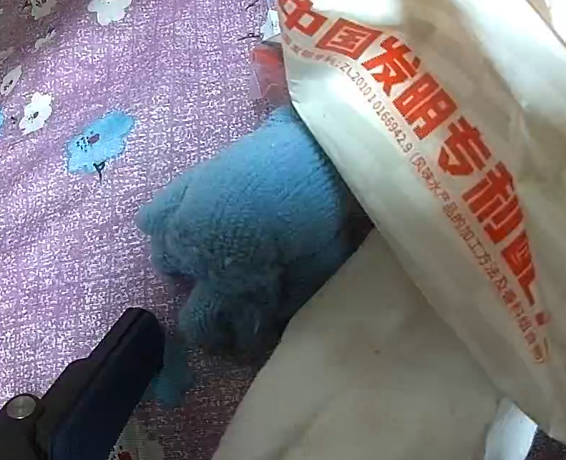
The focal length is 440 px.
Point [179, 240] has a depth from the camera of 90mm.
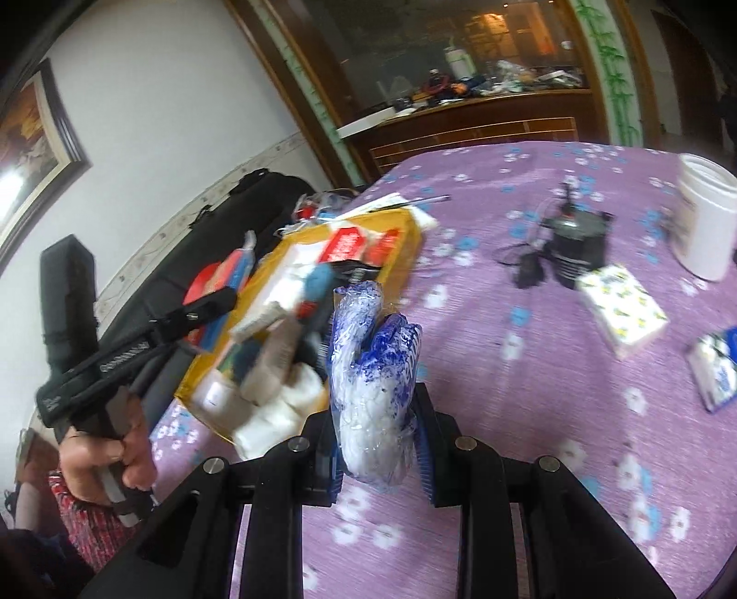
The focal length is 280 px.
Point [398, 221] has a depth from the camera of 354mm.
